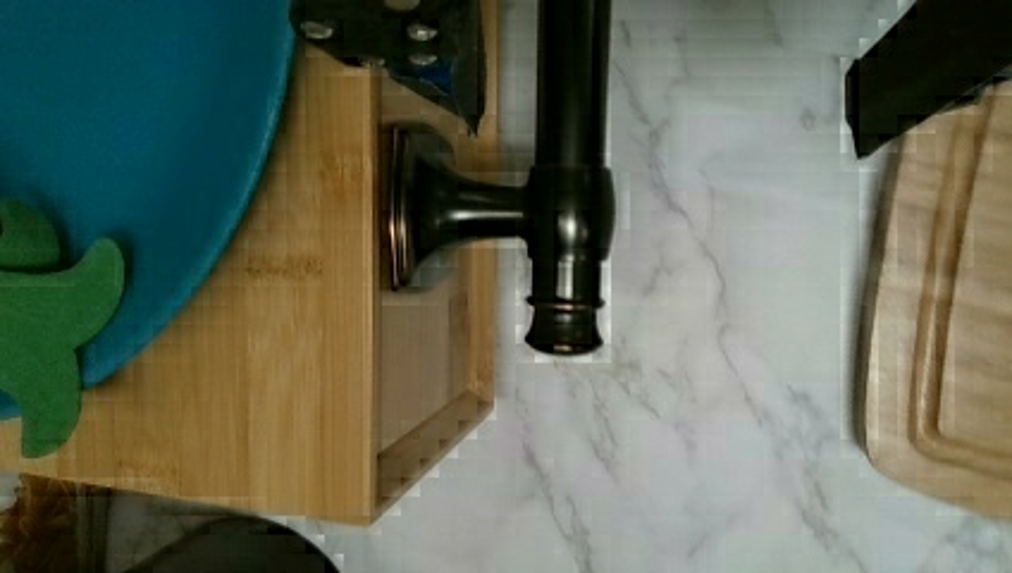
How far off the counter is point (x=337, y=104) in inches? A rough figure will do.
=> 5
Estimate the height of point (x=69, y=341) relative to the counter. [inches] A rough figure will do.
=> 6
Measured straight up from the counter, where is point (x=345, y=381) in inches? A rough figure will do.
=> 5
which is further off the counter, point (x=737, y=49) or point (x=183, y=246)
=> point (x=183, y=246)
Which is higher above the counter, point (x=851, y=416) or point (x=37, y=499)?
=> point (x=37, y=499)
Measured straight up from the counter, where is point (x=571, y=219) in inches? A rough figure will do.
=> 4
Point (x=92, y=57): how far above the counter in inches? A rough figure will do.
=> 5
